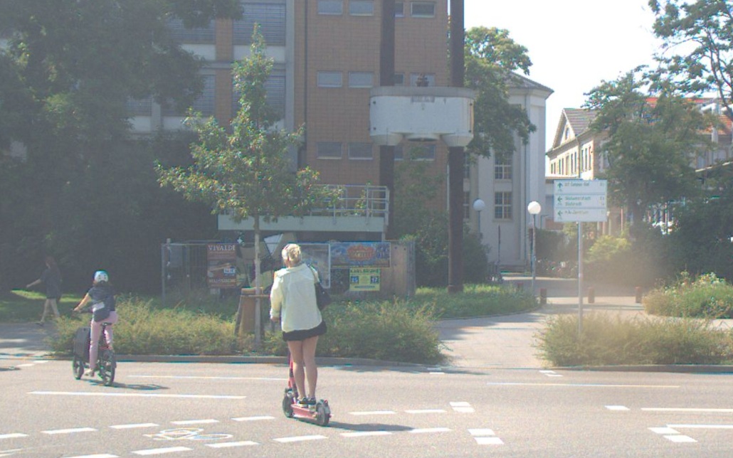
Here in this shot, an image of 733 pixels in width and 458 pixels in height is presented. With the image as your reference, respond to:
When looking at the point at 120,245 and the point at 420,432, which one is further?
the point at 120,245

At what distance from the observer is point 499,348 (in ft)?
78.0

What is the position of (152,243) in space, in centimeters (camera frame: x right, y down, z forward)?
(-736, 49, 4067)

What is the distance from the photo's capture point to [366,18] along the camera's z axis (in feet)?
200

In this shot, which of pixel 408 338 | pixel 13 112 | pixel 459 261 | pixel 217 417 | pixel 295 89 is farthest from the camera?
pixel 295 89

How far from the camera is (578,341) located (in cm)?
2110

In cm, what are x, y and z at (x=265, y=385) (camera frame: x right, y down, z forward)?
(-152, 227, 1766)

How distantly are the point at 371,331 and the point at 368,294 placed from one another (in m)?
10.2

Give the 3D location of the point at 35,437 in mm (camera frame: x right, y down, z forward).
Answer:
(-3204, 1938, 11485)

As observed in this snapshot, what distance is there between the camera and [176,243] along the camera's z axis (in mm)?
40911

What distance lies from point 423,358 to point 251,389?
605 cm

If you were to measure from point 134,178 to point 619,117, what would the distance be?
3248cm

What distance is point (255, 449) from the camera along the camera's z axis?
10.8 metres

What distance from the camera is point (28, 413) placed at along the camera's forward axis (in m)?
13.9

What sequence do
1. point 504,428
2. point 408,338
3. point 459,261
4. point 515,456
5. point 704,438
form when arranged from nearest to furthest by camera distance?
point 515,456 → point 704,438 → point 504,428 → point 408,338 → point 459,261

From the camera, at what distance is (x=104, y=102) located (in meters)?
34.6

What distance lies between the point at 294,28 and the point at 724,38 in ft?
72.4

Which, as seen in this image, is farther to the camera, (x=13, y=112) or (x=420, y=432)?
(x=13, y=112)

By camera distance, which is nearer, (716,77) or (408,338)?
(408,338)

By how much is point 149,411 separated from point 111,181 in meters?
21.9

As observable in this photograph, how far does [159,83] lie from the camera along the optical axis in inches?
1575

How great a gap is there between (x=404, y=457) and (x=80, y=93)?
2672 centimetres

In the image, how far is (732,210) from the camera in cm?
5110
